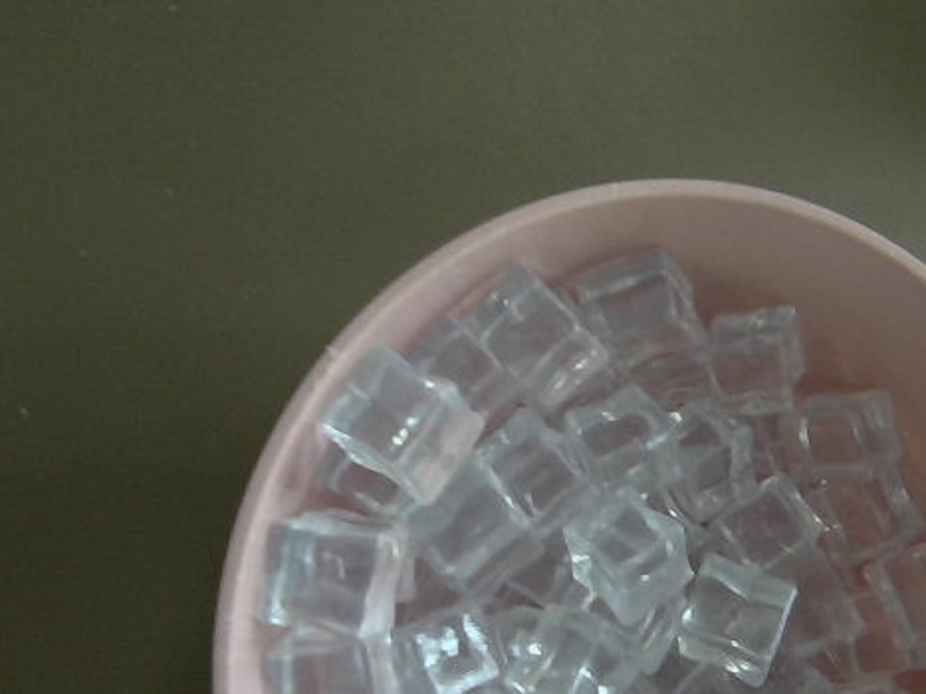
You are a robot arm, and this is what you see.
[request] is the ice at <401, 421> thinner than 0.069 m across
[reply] Yep.
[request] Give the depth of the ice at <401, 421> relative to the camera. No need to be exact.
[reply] 7 in.
